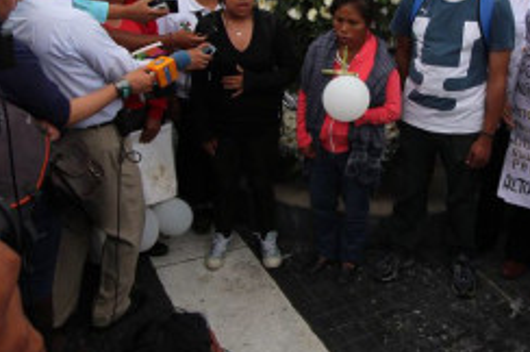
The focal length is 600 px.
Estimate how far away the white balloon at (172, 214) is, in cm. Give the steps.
Edges: (168, 199), (181, 236)
True size: about 24.3 cm
Size in pixels = sqrt((181 - 168)^2 + (236 - 199)^2) = 39 px
Depth = focal length * true size / size in pixels = 600 * 24.3 / 39 = 373.8 cm
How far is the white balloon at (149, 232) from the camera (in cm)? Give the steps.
Edges: (151, 208), (145, 252)
True size: about 26.4 cm
Size in pixels = sqrt((151 - 145)^2 + (252 - 208)^2) = 44 px
Depth = focal length * true size / size in pixels = 600 * 26.4 / 44 = 360.0 cm
